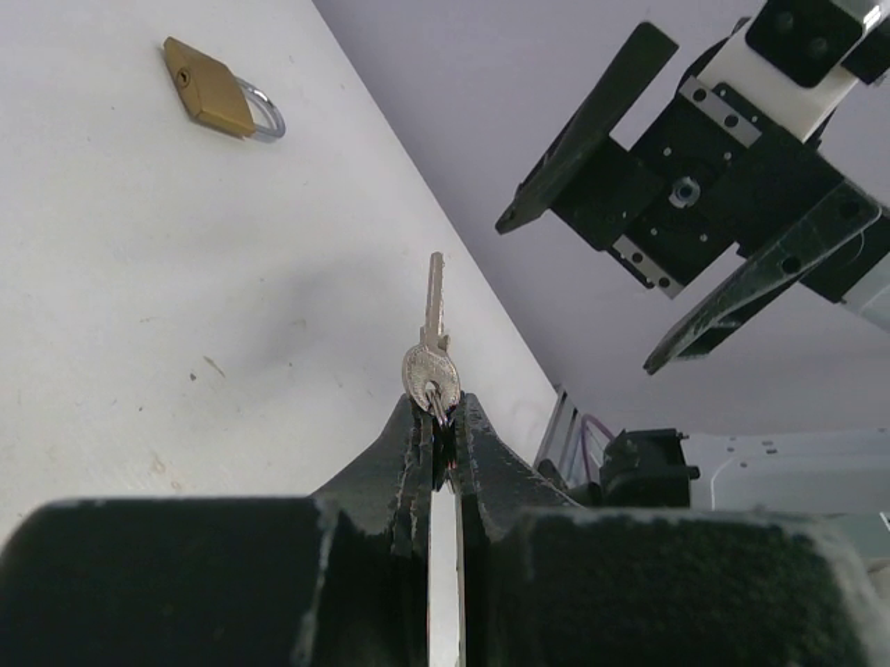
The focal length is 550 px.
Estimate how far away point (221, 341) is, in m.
0.309
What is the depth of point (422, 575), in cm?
8.4
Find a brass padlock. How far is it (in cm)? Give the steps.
Pixel: (214, 96)
Opposite edges: (168, 70), (284, 131)
Apparent span = √((284 − 168)² + (131 − 70)²) = 131 px
True span ≈ 10.1 cm
Distance from the camera = focal length × true span ÷ apparent span = 550 × 10.1 ÷ 131 = 42.4 cm
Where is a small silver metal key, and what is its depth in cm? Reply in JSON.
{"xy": [431, 381], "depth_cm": 12.7}
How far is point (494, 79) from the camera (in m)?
0.709
